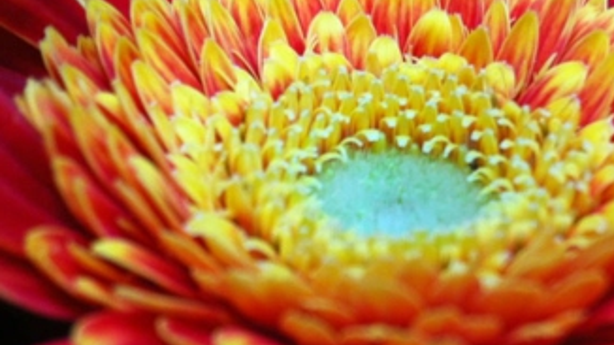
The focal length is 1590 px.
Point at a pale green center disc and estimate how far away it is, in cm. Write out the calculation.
Position in the image: (398, 195)
Endpoints: (315, 191), (484, 198)
Size in pixels = √((484 − 315)² + (198 − 191)²) = 169 px
Physical size ≈ 1.2 cm
Depth = focal length × physical size ÷ size in pixels = 1590 × 1.2 ÷ 169 = 11.3 cm
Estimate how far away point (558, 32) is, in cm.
11.7
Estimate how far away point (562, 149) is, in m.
0.11
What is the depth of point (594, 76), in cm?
11.3
